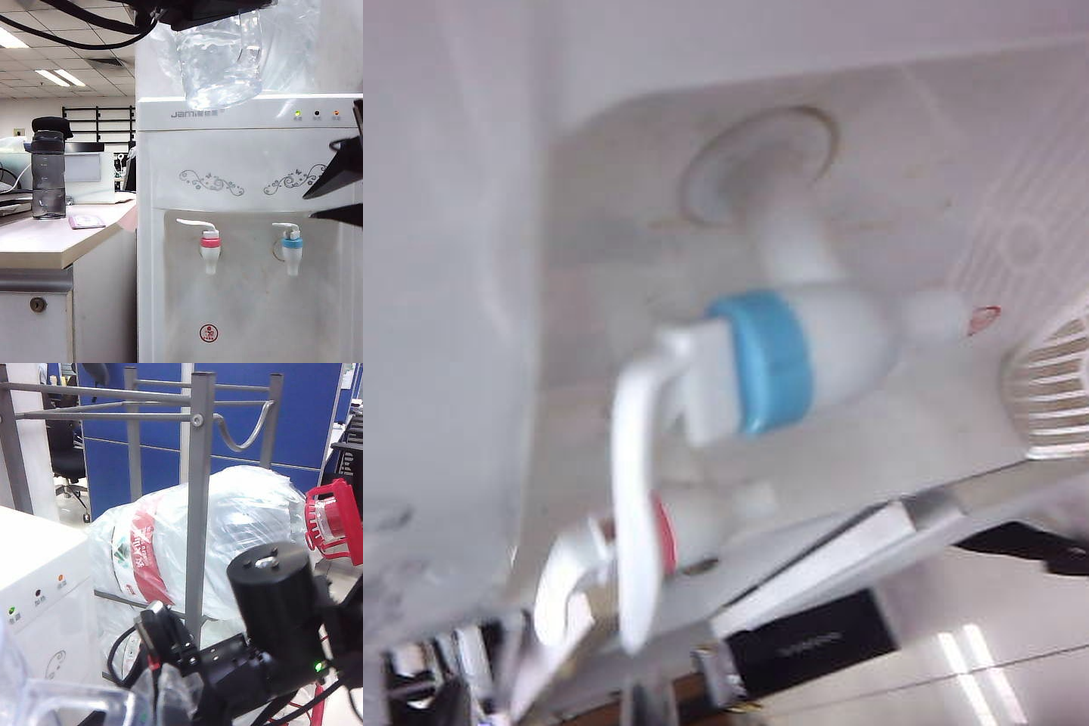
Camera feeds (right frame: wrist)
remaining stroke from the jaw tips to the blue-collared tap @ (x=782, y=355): 5.1 cm
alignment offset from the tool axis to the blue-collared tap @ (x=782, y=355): right by 3.5 cm; up by 1.6 cm
